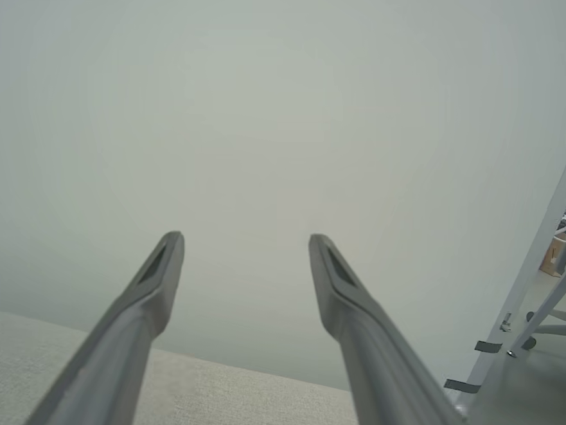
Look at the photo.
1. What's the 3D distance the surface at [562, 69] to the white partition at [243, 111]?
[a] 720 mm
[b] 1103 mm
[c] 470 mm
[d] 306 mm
c
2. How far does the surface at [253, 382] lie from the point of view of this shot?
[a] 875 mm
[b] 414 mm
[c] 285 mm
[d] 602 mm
b
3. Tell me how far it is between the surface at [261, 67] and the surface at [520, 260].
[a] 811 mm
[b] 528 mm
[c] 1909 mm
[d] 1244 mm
b
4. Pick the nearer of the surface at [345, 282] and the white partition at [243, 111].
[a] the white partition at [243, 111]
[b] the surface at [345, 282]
b
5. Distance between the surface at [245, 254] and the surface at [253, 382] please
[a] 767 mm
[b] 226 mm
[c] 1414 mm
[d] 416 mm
b
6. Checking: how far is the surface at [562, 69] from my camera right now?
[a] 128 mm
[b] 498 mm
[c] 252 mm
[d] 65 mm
b
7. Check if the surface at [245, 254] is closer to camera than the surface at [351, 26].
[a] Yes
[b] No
b
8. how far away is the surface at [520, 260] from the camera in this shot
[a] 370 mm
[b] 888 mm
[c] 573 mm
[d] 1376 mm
c
